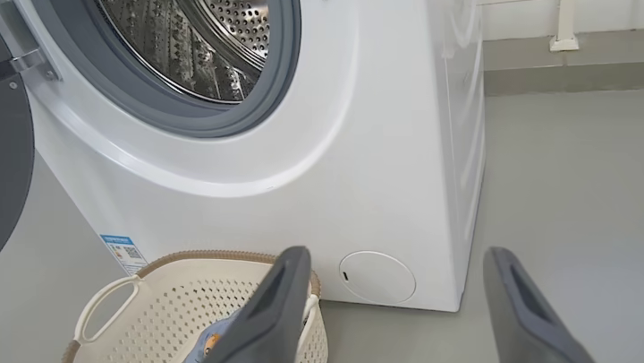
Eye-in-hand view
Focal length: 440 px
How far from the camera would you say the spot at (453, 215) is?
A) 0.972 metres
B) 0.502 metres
B)

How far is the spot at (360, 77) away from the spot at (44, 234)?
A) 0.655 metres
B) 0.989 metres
B)

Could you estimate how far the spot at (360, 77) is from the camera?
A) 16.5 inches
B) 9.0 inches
A)

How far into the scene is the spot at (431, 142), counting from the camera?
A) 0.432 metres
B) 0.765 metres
A)

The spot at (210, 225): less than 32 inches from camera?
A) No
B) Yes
B)

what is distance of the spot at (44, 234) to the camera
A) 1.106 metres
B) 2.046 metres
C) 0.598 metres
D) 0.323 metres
A)

